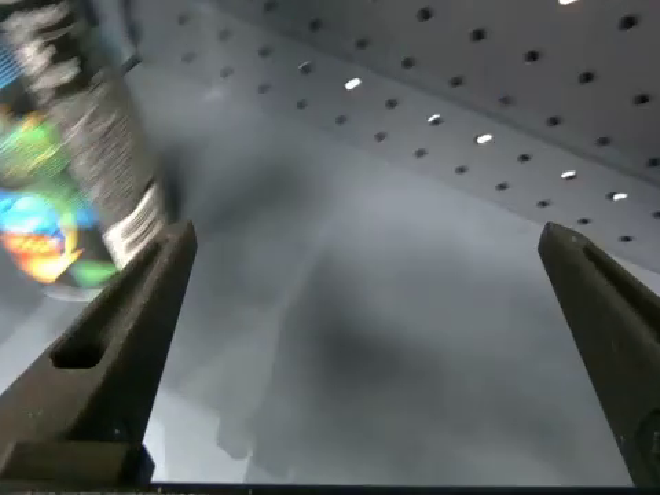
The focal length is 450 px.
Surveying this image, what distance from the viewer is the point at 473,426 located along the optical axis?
0.200m

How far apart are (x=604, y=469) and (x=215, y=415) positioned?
0.174 metres

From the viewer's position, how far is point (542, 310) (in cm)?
23.2

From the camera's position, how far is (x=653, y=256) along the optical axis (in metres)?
0.226

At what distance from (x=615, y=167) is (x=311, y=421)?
0.178m

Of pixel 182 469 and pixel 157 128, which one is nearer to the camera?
pixel 182 469

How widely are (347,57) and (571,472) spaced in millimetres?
217

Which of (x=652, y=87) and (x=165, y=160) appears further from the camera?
(x=165, y=160)

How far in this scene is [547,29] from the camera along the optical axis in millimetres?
173

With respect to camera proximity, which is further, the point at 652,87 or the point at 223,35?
the point at 223,35

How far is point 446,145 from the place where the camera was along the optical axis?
230mm

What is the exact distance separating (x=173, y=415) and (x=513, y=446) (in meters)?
0.148

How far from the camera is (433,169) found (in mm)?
244

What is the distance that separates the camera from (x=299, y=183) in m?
0.251

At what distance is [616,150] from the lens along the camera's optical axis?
196 millimetres

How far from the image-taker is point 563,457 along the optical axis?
0.650 feet

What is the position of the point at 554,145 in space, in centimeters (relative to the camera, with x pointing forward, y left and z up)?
(20.6, -10.5, 4.8)

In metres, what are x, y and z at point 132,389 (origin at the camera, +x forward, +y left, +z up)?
(0.085, 0.037, -0.027)

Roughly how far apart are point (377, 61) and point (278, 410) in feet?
0.540

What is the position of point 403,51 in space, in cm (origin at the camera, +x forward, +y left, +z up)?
(20.2, -3.3, 8.9)

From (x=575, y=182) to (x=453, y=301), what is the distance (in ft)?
0.274
